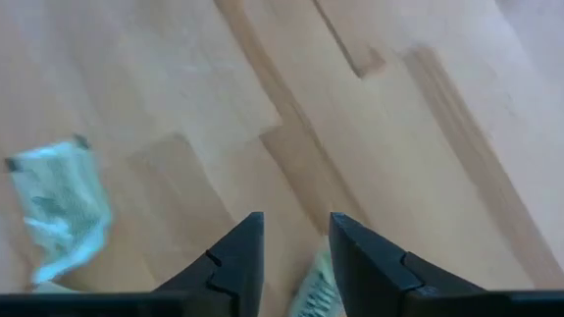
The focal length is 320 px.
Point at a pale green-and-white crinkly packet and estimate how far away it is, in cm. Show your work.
Pixel: (63, 197)
Endpoints: (50, 145), (76, 266)
Span in the image = √((76 - 50)² + (266 - 145)²) = 124 px
Actual span ≈ 5.5 cm
Distance from the camera = focal length · actual span / span in the image = 320 · 5.5 / 124 = 14.2 cm
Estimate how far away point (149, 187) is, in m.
0.147
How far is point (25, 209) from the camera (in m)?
0.142
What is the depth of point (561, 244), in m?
0.159
